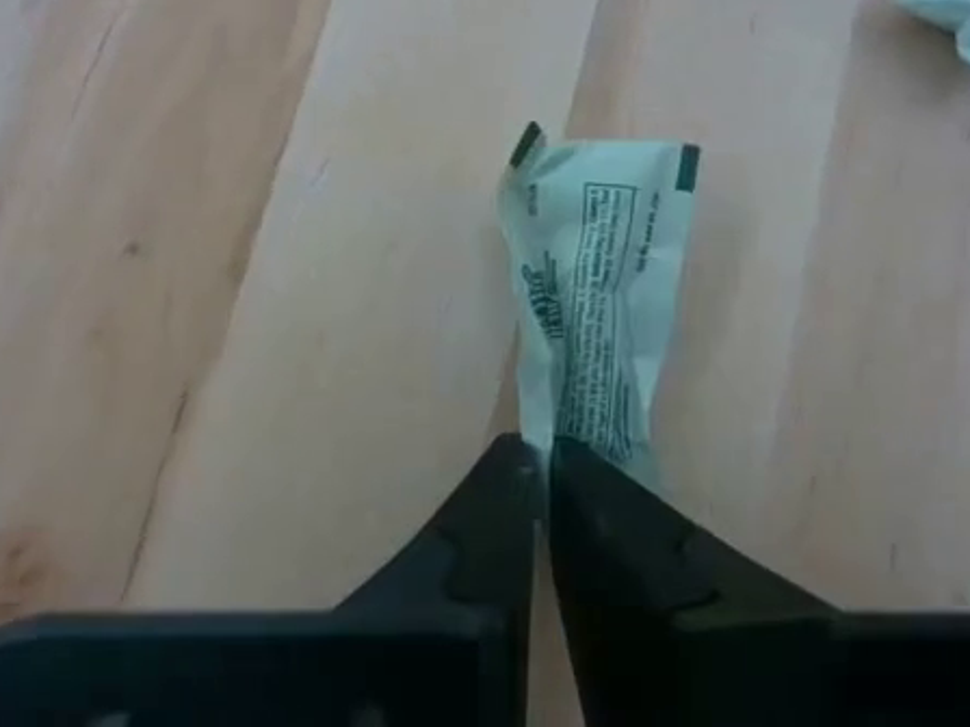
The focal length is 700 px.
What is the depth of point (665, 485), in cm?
11.1
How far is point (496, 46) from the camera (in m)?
0.117
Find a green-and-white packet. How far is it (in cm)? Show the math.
Pixel: (596, 195)
Edges: (518, 297), (671, 317)
Apparent span = √((671 - 518)² + (317 - 297)²) = 154 px
Physical span ≈ 2.4 cm
Distance from the camera = focal length × physical span / apparent span = 700 × 2.4 / 154 = 10.9 cm
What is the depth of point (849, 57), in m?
0.123
